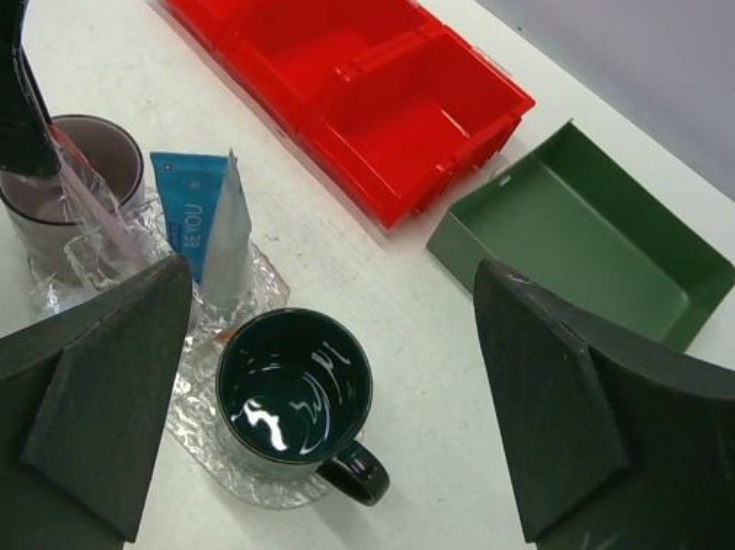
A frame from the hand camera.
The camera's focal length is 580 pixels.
Which one are the fingertips closer to: the toothpaste at column 226, row 233 or the dark green mug at column 297, row 397?
A: the toothpaste
B: the dark green mug
A
Could you work out how far sideways the hand has to go to line up with the red three-compartment bin at column 345, row 70?
right by 0.006 m
Along the approach direction, how far is the red three-compartment bin at column 345, row 70 past the fingertips?
A: 0.315 m
B: 0.179 m
A
